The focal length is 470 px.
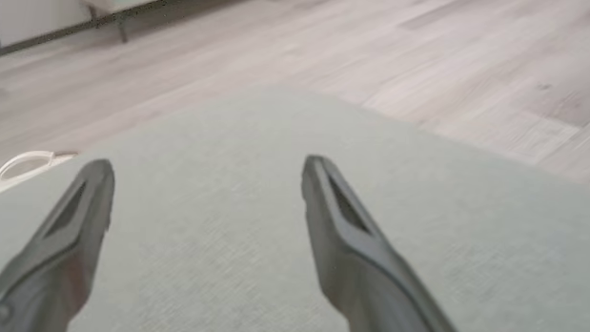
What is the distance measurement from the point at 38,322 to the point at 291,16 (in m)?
1.982

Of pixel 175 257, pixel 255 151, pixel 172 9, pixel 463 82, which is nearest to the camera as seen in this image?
pixel 175 257

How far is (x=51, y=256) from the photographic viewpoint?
2.89 inches

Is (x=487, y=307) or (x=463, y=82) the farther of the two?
(x=463, y=82)

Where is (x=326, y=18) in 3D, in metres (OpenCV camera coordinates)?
(0.121, -0.583, 1.883)

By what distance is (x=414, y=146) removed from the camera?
448mm

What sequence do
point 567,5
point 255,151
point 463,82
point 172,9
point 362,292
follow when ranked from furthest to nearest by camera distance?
point 172,9 > point 567,5 > point 463,82 > point 255,151 > point 362,292

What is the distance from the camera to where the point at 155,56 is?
1.674m

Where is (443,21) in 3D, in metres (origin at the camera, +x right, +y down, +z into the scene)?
(0.517, -0.514, 1.760)

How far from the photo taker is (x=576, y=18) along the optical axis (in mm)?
1687

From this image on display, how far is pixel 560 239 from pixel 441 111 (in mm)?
940

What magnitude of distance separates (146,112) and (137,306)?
111.8 cm

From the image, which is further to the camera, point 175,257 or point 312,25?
point 312,25

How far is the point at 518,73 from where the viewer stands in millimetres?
1377

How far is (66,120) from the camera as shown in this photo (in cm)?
130.2

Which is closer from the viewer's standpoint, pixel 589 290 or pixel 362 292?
pixel 362 292

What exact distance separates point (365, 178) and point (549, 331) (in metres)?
0.163

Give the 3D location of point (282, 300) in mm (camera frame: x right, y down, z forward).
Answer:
(-9, 80, 291)

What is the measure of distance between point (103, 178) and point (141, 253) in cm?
25.1

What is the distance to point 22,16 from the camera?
1.821m

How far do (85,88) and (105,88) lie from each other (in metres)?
0.079

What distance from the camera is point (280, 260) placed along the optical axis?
316mm

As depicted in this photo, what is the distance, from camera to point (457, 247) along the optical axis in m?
0.325
